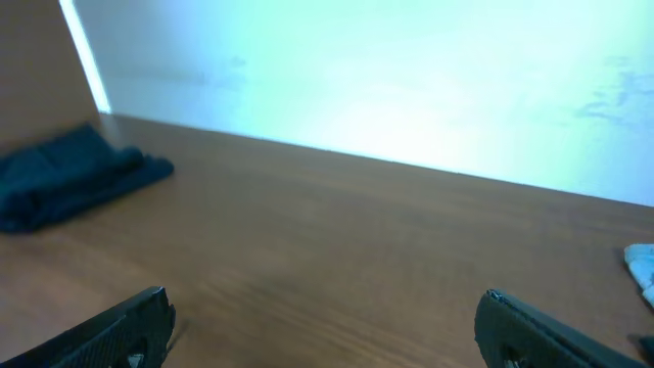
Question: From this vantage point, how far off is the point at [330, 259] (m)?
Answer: The camera is 0.421 m from the point at [330, 259].

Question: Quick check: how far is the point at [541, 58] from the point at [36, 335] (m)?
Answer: The distance is about 0.716 m.

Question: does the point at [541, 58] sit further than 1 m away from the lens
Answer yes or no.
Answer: no

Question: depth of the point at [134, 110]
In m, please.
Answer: 0.941 m from the camera.

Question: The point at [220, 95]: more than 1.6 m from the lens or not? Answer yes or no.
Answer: no

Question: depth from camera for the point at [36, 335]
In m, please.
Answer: I'd say 0.329 m.

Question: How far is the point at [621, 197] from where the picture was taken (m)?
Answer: 0.525 m from the camera.

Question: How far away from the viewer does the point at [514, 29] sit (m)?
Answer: I'd say 0.484 m.

